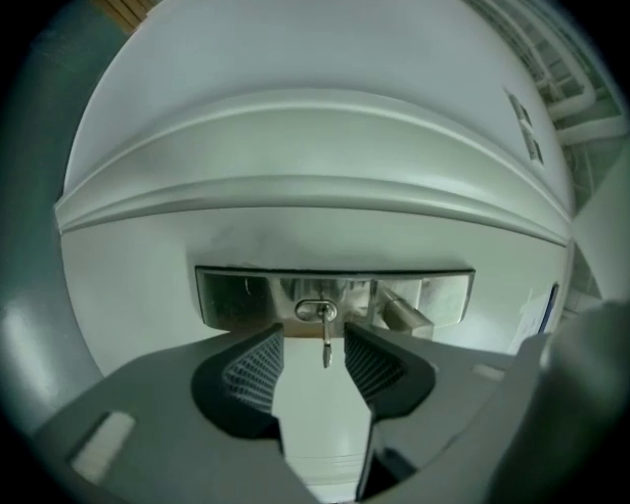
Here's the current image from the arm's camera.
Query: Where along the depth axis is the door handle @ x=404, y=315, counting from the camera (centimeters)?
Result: 10.6 centimeters.
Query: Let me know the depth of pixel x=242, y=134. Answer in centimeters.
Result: 11.3 centimeters.
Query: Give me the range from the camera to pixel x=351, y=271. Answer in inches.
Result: 5.3 inches.
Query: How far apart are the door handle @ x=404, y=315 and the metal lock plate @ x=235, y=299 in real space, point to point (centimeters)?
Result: 13.7 centimeters.
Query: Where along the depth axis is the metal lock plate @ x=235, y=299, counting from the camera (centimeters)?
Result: 11.9 centimeters.
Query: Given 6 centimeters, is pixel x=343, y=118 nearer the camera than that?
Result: Nope.
